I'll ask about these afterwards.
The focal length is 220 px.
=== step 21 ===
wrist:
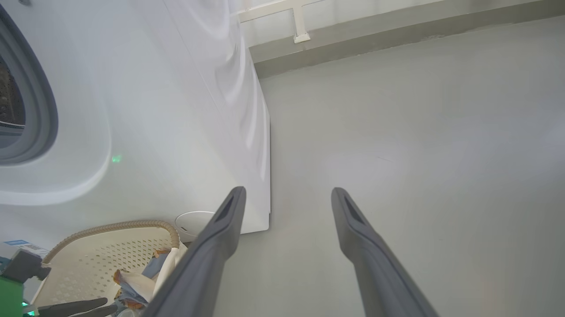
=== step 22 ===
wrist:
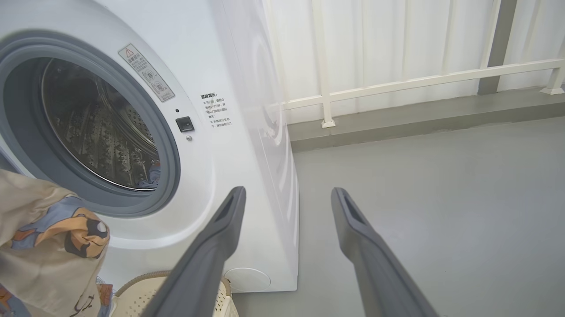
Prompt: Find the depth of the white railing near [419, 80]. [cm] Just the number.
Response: 91.2

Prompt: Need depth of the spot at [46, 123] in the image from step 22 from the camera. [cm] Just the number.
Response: 40.1

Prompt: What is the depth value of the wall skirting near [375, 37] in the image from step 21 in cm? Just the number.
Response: 75.7

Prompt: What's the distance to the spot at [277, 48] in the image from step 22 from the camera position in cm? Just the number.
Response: 88.6

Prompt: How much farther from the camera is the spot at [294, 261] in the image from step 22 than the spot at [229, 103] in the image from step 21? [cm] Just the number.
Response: 16.2

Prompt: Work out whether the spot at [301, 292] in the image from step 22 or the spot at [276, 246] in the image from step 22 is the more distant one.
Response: spot at [301, 292] in the image from step 22

